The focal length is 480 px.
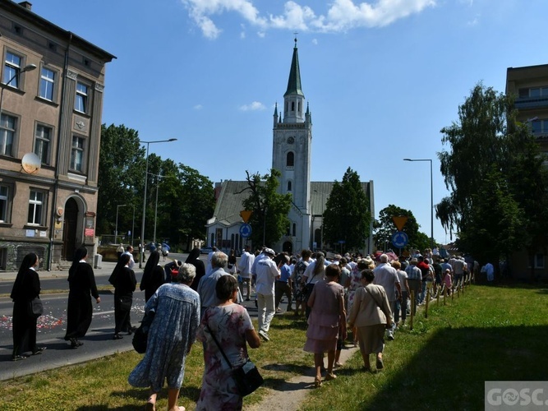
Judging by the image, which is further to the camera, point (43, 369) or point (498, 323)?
point (498, 323)

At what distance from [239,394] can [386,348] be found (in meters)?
6.32

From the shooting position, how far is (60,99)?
28.1 meters

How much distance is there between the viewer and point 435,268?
70.6ft

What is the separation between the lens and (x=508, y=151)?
39.5 m

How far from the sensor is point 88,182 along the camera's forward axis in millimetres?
29919

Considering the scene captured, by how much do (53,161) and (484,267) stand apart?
94.3 feet

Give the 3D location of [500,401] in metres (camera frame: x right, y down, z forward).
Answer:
(3.00, 2.59, 6.39)

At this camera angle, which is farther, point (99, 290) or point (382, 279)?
point (99, 290)

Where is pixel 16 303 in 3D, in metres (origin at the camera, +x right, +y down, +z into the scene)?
(-4.14, 1.58, 7.67)

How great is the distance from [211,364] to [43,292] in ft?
45.3

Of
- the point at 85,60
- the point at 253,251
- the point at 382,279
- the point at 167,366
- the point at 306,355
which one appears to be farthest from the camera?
the point at 253,251

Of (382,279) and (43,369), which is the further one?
(382,279)

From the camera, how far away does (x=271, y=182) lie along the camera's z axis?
62.2 metres

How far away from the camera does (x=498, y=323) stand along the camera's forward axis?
13375 mm

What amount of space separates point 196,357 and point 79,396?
8.72 feet

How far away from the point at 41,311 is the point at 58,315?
4759 millimetres

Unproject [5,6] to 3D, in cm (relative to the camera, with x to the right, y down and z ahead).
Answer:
(-1376, -1020, 2447)

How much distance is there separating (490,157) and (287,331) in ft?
111

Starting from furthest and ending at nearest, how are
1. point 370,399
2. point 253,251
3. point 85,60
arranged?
1. point 253,251
2. point 85,60
3. point 370,399

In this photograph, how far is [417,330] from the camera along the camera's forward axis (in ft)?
40.2

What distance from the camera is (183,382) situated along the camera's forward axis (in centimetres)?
671

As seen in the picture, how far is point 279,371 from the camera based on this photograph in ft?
25.2
